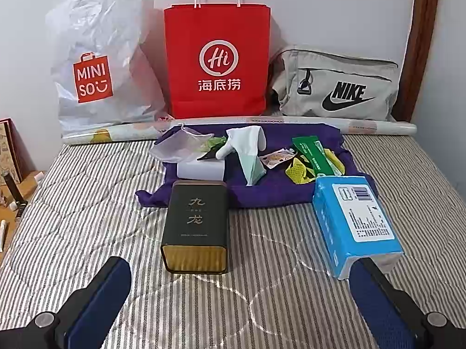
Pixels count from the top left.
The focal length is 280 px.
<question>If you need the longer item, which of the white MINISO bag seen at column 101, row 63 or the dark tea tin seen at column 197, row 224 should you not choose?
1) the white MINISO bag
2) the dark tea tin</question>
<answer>2</answer>
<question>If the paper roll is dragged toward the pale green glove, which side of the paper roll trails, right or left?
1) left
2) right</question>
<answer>2</answer>
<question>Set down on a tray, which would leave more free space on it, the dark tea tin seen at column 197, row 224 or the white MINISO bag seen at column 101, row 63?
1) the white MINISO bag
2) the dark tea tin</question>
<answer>2</answer>
